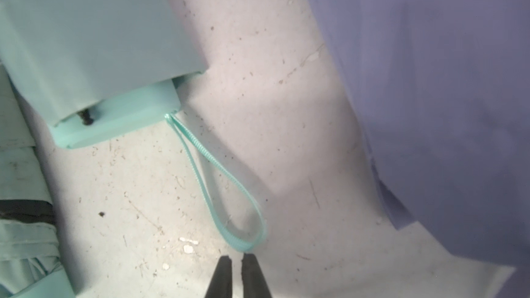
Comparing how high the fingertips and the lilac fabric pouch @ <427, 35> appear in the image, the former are lower.
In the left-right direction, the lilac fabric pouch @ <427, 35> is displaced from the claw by 5.0 cm right.
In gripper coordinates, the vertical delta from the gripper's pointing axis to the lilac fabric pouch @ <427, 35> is 8.9 cm up.
